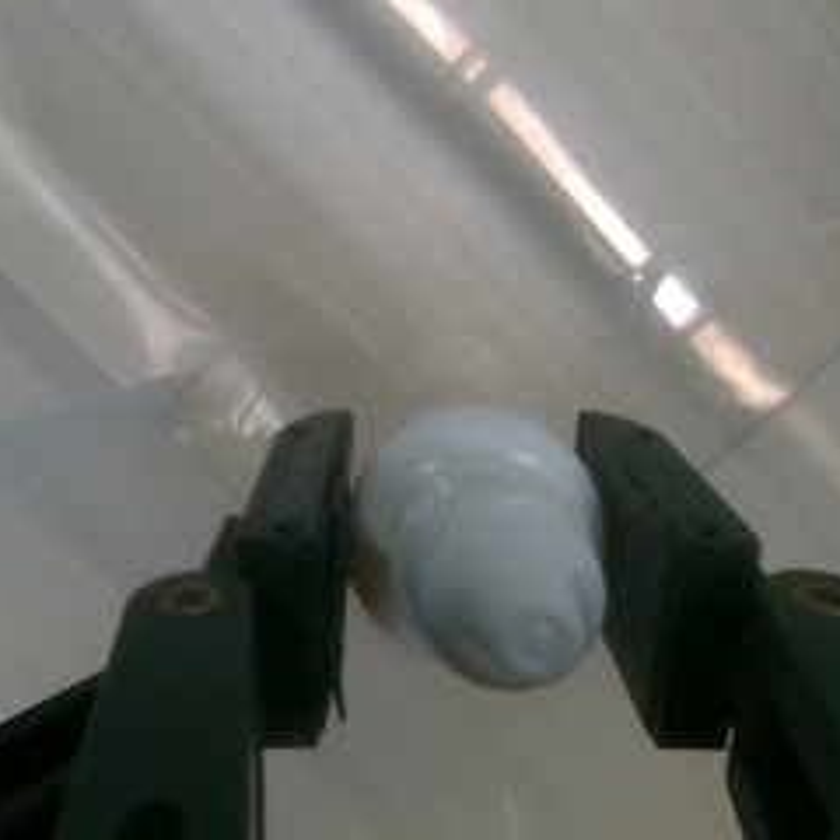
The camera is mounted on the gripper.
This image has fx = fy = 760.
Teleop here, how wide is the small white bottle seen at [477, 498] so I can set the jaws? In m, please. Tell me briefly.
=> Edge to edge, the small white bottle seen at [477, 498] spans 0.025 m.
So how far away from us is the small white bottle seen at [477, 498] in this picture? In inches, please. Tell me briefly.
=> From the lens, the small white bottle seen at [477, 498] is about 3.1 in away.
